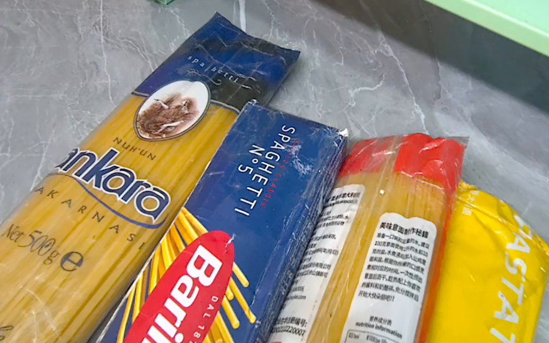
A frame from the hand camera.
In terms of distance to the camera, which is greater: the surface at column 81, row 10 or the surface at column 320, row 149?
the surface at column 81, row 10

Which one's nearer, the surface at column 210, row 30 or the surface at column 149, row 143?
the surface at column 149, row 143

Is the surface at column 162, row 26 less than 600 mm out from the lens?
yes

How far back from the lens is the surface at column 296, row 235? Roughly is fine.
approximately 228 mm

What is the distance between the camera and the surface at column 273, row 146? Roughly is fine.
approximately 256 mm

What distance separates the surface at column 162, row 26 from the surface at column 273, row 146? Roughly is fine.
approximately 187 mm

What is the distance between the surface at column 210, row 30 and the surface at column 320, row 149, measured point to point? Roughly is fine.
approximately 138 mm

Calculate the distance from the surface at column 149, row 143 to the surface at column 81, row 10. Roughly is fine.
approximately 192 mm

